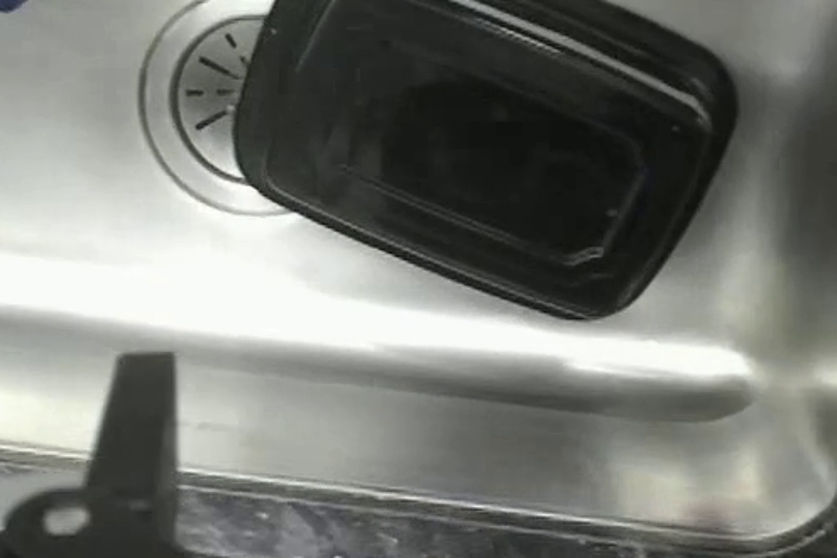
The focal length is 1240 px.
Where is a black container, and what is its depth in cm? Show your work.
Position in the image: (484, 122)
Edge pixels: (262, 28), (694, 208)
Apparent size = √((694 - 262)² + (208 - 28)²) = 468 px
True size ≈ 21.5 cm
Distance = focal length × true size / apparent size = 1240 × 21.5 / 468 = 57.0 cm
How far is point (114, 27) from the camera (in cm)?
59.5
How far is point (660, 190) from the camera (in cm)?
56.3
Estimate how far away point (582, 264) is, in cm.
58.1
